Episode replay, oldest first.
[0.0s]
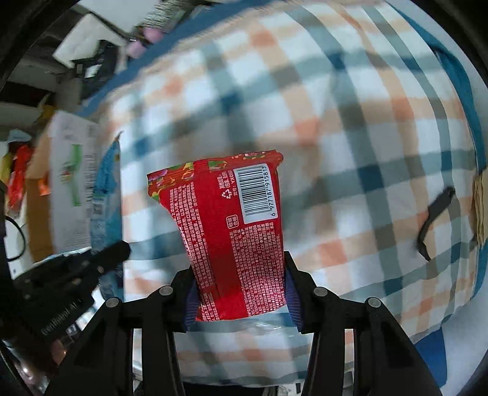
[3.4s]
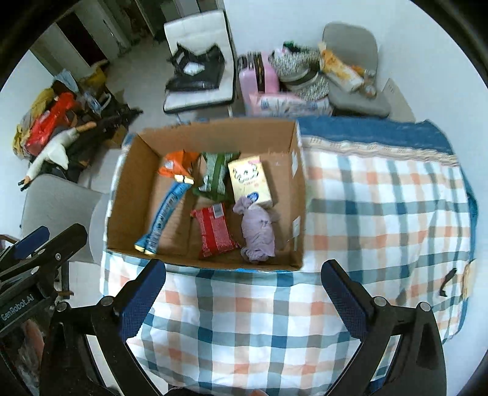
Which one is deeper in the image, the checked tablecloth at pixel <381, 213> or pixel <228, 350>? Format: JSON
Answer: {"answer": "checked tablecloth at pixel <381, 213>"}
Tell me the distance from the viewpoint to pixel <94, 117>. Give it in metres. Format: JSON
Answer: {"answer_m": 1.265}
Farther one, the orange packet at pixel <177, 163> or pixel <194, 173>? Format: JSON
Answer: {"answer": "pixel <194, 173>"}
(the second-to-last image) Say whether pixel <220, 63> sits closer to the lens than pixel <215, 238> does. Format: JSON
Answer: {"answer": false}
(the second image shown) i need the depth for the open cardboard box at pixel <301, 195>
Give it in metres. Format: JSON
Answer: {"answer_m": 0.281}
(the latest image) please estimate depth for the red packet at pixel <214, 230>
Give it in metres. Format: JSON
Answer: {"answer_m": 0.335}
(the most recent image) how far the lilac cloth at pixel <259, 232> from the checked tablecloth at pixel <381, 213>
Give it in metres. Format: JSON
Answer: {"answer_m": 0.279}
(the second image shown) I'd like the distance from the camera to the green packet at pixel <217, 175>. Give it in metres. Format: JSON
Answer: {"answer_m": 0.346}
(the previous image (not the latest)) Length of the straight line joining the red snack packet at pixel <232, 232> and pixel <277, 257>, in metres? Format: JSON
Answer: {"answer_m": 0.025}
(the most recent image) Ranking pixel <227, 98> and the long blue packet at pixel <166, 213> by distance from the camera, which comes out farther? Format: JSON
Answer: {"answer": "pixel <227, 98>"}
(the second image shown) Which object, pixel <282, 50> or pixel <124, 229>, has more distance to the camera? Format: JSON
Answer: {"answer": "pixel <282, 50>"}
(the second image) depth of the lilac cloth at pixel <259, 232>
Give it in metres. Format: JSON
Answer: {"answer_m": 0.294}
